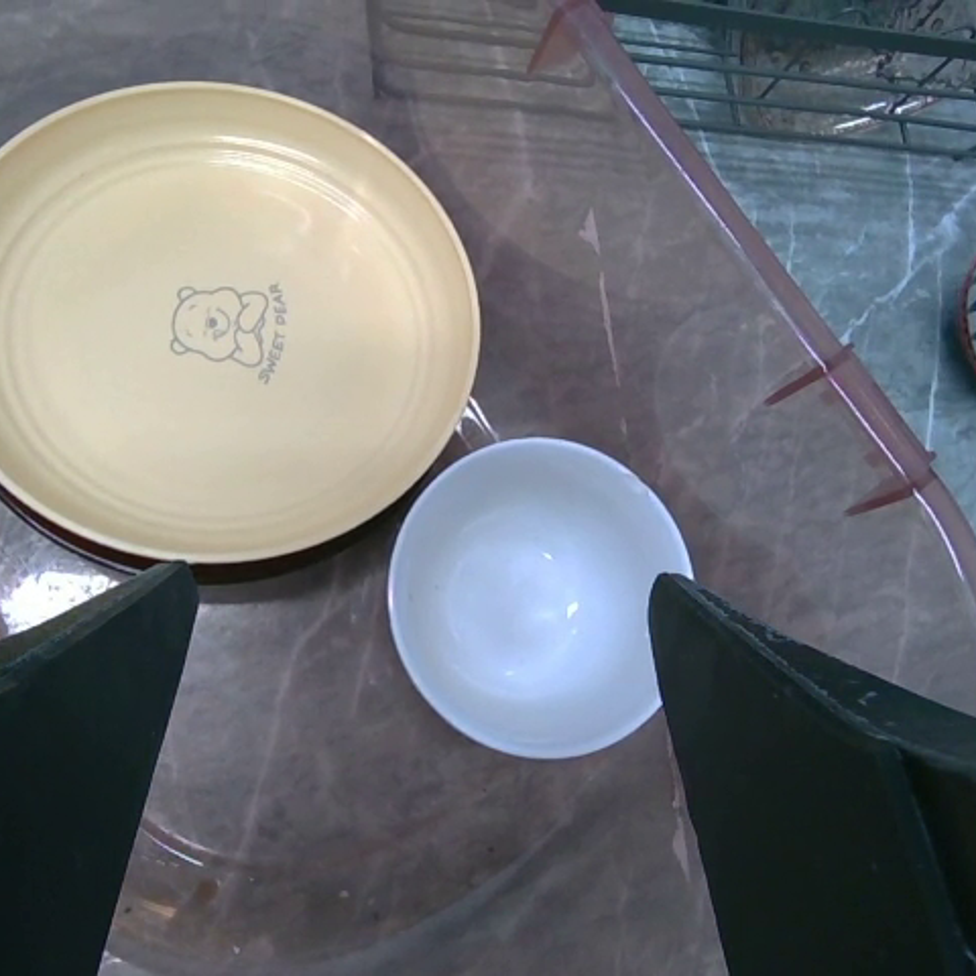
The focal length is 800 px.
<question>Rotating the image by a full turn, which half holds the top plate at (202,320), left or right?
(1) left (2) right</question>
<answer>1</answer>
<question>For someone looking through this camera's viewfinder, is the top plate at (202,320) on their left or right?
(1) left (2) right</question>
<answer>1</answer>
